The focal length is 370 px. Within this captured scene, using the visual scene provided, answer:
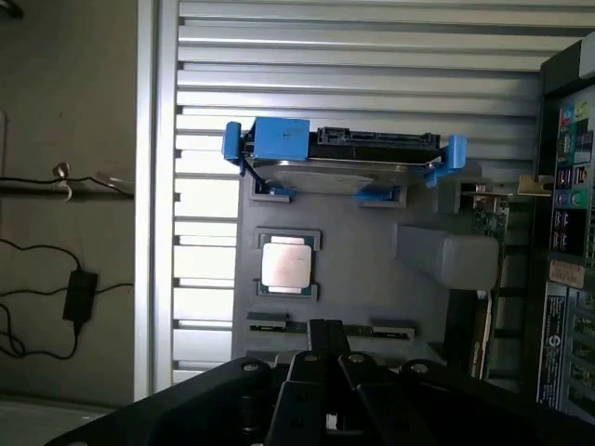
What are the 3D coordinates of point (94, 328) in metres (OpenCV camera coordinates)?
(-0.691, 0.346, 1.238)

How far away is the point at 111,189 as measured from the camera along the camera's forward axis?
47.58 inches

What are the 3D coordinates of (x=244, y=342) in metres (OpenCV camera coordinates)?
(-0.048, 0.106, 0.337)

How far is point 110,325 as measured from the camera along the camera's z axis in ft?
4.05

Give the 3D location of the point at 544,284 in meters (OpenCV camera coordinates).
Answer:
(0.218, 0.051, 0.318)

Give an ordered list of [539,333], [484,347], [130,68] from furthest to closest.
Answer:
[130,68] → [539,333] → [484,347]

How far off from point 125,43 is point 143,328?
1.18 meters

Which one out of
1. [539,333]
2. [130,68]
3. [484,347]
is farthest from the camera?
[130,68]

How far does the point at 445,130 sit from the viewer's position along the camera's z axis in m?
0.33

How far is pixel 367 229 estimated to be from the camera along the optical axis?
0.33 meters

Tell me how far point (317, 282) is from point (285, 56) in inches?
8.28

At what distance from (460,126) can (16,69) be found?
1.47 meters

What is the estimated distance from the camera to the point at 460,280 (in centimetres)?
19.2

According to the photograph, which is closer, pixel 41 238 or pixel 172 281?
pixel 172 281

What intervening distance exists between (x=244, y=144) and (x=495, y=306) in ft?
0.67

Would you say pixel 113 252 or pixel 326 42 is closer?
pixel 326 42

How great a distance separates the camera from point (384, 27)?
334 mm

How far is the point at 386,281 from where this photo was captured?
0.33 m

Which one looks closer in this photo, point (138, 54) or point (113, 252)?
point (138, 54)

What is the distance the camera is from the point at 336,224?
0.33 m

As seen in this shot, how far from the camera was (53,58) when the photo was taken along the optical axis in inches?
47.37

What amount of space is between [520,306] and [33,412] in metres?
1.38

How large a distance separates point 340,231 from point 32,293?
1337mm
